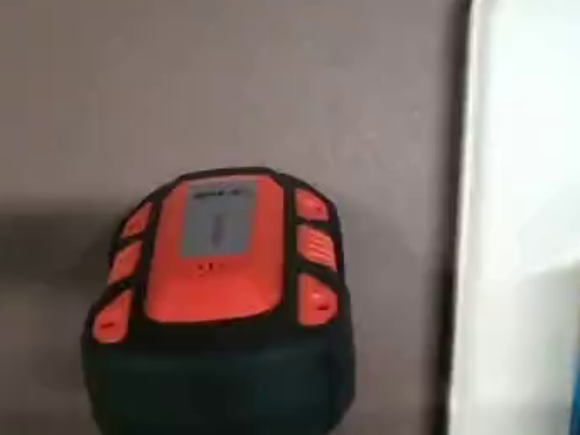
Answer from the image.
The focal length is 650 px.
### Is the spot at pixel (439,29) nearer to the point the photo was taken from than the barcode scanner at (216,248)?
Nope

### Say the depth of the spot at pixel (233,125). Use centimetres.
23.1

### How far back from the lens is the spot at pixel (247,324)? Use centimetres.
14.0

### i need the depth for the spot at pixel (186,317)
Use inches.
5.7

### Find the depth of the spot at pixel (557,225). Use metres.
0.233

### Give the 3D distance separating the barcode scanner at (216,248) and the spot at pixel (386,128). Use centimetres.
9.4

